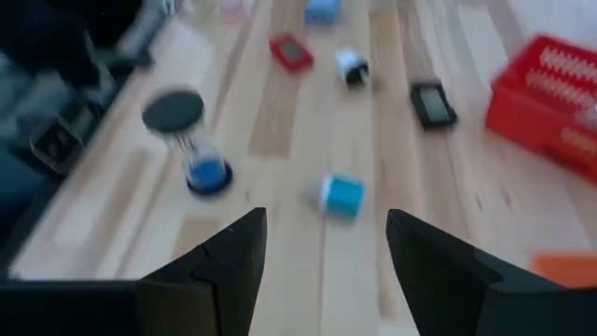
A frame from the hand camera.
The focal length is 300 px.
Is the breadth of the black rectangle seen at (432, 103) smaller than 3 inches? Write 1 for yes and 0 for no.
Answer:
1
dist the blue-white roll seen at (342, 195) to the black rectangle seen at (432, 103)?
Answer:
Approx. 6.5 inches.
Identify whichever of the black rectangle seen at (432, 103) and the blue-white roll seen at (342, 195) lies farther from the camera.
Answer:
The black rectangle.
